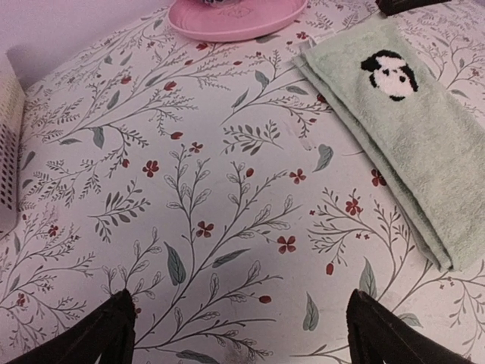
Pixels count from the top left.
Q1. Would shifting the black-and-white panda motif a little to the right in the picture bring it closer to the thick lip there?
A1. no

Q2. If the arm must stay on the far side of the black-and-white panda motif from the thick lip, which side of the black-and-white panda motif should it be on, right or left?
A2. right

